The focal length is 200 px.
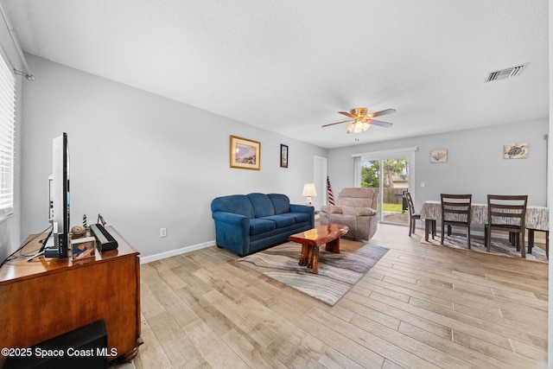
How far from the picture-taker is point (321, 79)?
2482mm

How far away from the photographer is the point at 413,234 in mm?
4410

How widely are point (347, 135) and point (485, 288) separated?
3829 mm

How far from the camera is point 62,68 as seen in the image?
2197 millimetres

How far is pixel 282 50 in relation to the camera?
6.40 feet

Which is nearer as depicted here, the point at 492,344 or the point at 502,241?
the point at 492,344

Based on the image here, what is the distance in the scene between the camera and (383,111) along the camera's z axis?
2.82m

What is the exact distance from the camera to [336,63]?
214 cm

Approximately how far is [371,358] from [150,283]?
2.21 metres

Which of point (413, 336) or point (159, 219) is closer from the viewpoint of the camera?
point (413, 336)

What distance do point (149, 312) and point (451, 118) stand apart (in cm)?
550

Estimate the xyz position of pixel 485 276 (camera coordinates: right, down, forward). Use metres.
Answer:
(2.50, 1.10, 2.39)

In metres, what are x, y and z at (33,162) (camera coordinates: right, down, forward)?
(-2.48, -0.22, 2.03)

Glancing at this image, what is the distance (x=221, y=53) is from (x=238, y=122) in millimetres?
2013

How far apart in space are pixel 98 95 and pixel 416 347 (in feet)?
13.0

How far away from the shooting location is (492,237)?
4.12 metres

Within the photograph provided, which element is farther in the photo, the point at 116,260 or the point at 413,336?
the point at 413,336

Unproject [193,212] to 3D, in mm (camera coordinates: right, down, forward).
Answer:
(-1375, 461, 3314)

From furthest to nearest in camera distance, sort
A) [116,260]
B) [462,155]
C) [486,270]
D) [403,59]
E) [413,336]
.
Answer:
1. [462,155]
2. [486,270]
3. [403,59]
4. [413,336]
5. [116,260]

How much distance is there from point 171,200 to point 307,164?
157 inches

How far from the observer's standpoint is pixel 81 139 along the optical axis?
7.54 feet

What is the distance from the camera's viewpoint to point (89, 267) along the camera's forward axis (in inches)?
44.4

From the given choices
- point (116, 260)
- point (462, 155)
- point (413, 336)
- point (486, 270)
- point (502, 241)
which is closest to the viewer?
point (116, 260)
